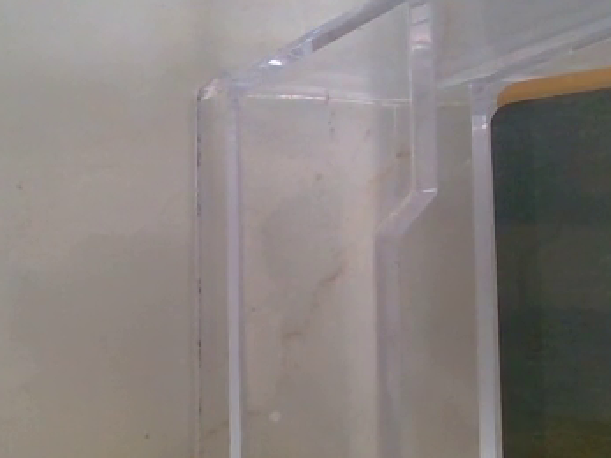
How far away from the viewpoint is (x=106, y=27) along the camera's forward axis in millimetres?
109

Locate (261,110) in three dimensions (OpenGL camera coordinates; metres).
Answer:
(-0.007, 0.019, -0.114)

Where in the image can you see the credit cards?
[604, 370]

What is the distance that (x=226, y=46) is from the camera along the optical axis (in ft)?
0.373

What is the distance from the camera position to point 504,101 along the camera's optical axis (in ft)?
0.410

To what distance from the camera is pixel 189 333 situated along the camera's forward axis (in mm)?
108

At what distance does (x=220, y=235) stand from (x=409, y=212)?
0.032 metres

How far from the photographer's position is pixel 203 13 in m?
0.113

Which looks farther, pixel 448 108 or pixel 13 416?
pixel 448 108

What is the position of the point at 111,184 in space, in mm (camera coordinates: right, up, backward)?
(-30, 7, -107)

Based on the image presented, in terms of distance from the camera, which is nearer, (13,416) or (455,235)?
(13,416)

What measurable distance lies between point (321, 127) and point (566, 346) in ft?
0.171

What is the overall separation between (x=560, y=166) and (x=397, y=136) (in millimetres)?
28

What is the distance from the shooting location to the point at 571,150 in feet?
0.388

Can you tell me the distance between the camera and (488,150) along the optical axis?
0.124 meters

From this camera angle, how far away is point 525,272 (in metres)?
0.117

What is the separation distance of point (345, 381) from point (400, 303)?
1.6 centimetres

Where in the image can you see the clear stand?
[307, 333]
